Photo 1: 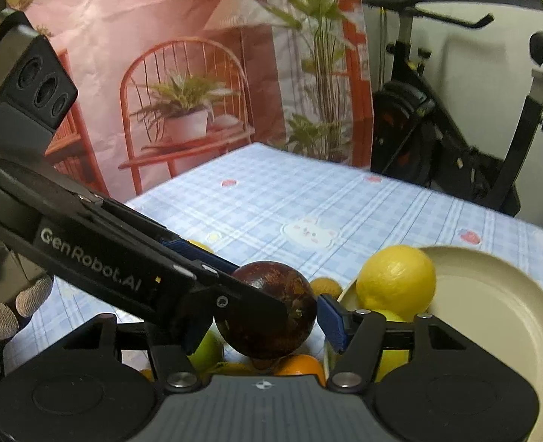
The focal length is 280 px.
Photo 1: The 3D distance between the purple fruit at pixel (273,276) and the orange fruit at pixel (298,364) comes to 5 centimeters.
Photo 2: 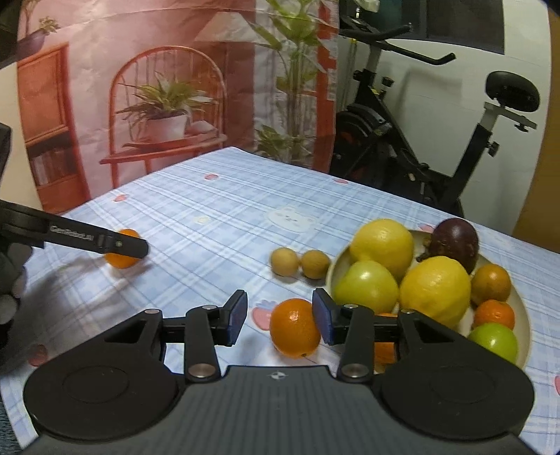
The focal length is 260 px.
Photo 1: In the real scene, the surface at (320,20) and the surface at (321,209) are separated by 81 centimeters, point to point.
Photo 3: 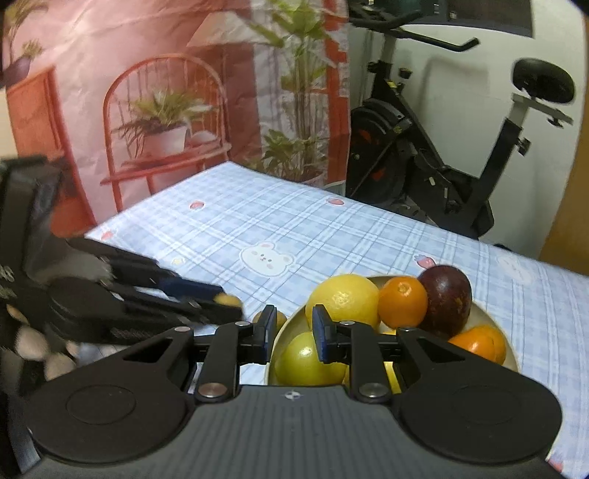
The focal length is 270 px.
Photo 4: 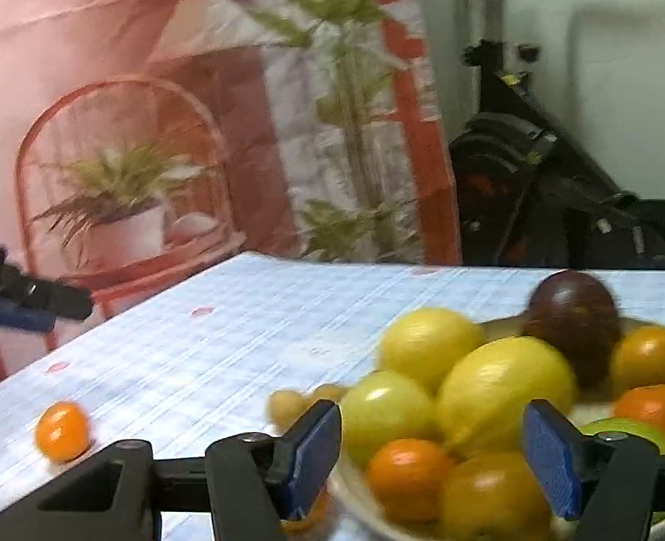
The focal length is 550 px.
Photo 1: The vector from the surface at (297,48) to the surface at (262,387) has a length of 97 centimeters.
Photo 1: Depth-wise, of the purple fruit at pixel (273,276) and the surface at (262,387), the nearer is the surface at (262,387).
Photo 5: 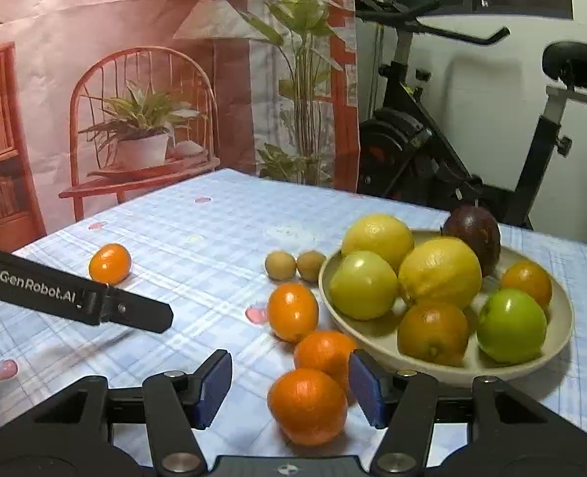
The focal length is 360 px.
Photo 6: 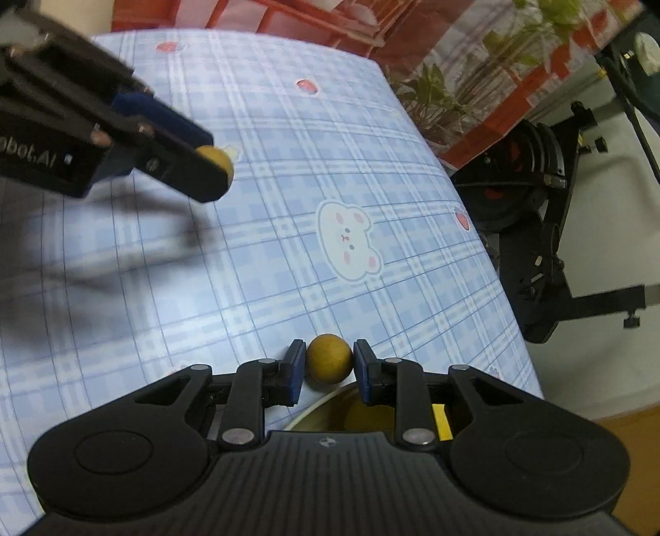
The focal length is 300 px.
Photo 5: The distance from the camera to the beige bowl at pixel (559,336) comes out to 19 centimeters.
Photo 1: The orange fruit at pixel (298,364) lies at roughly 13 centimeters from the camera.
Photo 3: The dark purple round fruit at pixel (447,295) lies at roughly 17 centimeters from the camera.
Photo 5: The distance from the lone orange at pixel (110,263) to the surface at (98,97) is 69 centimeters.
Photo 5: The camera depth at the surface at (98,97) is 78 centimeters.
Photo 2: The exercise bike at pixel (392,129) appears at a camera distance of 93 centimeters.
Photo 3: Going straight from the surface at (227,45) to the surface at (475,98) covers 94 centimeters.
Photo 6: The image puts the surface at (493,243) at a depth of 103 centimeters.
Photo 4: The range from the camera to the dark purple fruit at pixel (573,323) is 25 centimeters.
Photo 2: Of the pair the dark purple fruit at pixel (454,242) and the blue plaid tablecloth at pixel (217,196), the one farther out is the blue plaid tablecloth.
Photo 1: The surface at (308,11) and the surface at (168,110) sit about 57 centimeters from each other.
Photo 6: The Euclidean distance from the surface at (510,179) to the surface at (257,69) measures 90 centimeters.
